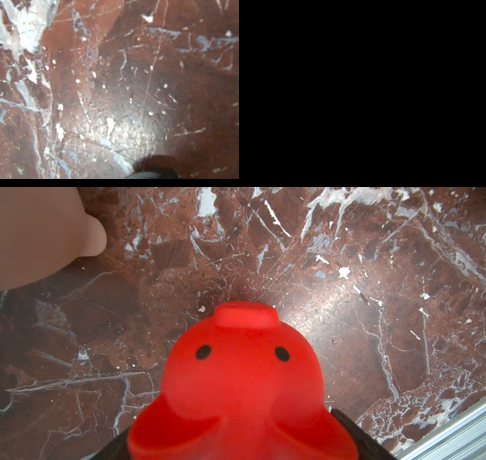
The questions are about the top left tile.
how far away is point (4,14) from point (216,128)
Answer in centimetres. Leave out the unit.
11.2

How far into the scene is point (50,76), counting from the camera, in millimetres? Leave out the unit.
109

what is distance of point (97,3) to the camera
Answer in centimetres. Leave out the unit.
9.0

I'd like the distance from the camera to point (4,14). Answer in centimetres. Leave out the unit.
11.2

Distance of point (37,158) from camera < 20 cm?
Yep

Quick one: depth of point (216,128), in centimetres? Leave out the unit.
8.1

